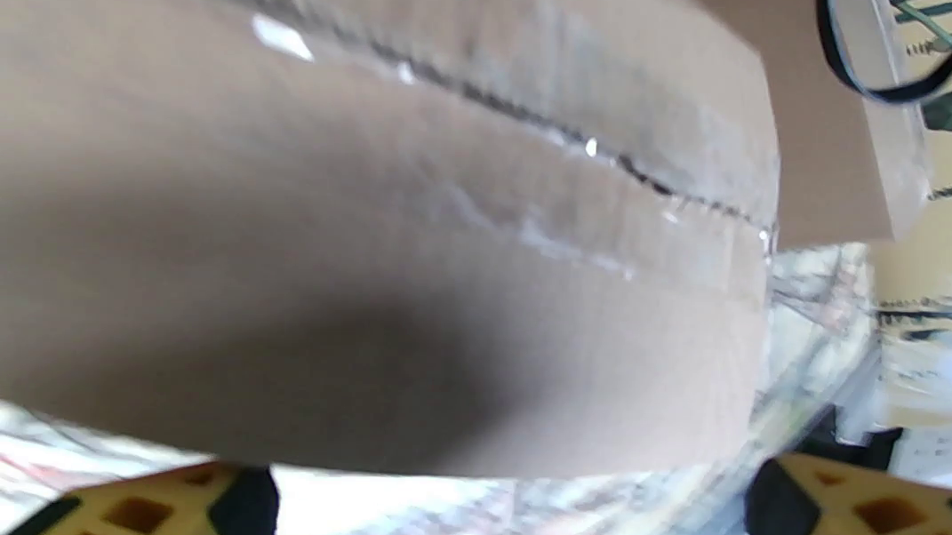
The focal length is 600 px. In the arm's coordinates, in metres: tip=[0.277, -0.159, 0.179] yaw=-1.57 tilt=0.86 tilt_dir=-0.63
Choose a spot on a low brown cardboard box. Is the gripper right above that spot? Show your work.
Low brown cardboard box: at (377, 169)
Where the gripper would land: (467, 470)
Error right in the image: about -0.020 m
Error up in the image: about 0.049 m
Image right, in the arm's axes = (cos(yaw), sin(yaw)) = (cos(-1.57), sin(-1.57)) = (0.001, -1.000)
Image up, in the arm's axes = (-sin(yaw), cos(yaw)) = (1.000, 0.001)
Move = error right * image right + error up * image up = -0.020 * (0.001, -1.000) + 0.049 * (1.000, 0.001) = (0.049, 0.020) m
New position = tip + move = (0.277, -0.159) + (0.049, 0.020) = (0.326, -0.139) m
Distance to move = sqrt(0.049^2 + 0.020^2) = 0.053 m
Lined up (within 0.02 m)? 0.053 >= 0.02, so no
